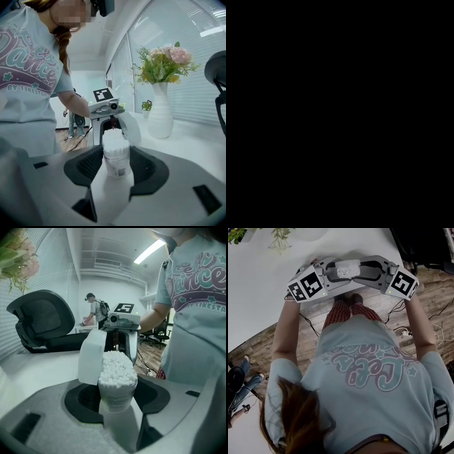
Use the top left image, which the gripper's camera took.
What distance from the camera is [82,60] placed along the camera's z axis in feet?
7.862

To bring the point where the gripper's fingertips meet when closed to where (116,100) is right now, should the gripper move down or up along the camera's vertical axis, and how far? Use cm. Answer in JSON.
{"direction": "up", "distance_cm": 8.9}

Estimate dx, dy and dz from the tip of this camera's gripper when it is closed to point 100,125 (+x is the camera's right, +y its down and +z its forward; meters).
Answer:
(-0.029, -0.023, 0.057)

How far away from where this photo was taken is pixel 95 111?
197mm

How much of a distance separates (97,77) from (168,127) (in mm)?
3095

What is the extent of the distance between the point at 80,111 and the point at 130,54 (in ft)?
3.890

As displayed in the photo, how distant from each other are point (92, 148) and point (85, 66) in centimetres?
340.0

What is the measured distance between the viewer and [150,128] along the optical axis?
237 millimetres

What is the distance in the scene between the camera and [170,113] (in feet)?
0.598

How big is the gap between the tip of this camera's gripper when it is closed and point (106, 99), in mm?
124

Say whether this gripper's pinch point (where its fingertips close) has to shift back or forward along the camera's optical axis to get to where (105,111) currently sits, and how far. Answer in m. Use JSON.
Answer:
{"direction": "forward", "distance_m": 0.078}

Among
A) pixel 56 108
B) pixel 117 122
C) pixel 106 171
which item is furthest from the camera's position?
pixel 56 108

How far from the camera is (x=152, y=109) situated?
0.233 metres

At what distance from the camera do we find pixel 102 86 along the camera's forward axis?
109.18 inches

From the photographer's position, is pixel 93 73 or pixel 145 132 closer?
pixel 145 132

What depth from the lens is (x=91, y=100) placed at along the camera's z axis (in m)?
0.187

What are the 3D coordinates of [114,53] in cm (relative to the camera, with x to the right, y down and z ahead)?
(2.4, -164.6, 149.8)

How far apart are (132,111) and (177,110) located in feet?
2.117

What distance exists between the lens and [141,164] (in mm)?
65

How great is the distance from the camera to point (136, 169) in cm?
7.3

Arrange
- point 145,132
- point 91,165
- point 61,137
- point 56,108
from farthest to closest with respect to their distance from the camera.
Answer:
point 56,108 → point 61,137 → point 145,132 → point 91,165

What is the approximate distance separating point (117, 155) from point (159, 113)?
206 mm

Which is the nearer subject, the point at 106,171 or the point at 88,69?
the point at 106,171

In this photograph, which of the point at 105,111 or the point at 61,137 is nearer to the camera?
the point at 105,111

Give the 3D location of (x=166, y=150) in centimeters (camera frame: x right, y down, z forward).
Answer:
(15.1, 10.7, 14.3)

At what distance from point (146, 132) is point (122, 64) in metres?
1.431

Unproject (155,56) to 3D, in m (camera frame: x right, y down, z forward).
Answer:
(0.135, -0.184, 0.154)
